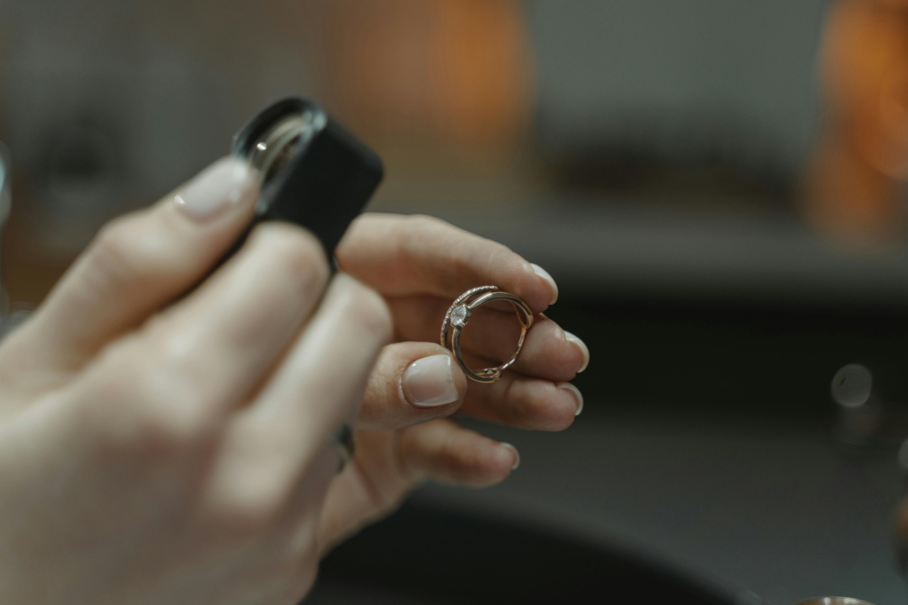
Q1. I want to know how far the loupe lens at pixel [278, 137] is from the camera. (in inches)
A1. 7.2 in

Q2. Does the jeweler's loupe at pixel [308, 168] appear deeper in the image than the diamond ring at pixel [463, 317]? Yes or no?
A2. no

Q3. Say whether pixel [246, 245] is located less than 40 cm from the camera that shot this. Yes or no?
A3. yes

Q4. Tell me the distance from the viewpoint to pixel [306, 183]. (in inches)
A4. 7.0 in

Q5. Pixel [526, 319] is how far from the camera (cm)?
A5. 22.8 cm

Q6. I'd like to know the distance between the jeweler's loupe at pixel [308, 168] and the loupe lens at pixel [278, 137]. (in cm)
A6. 1.1 cm

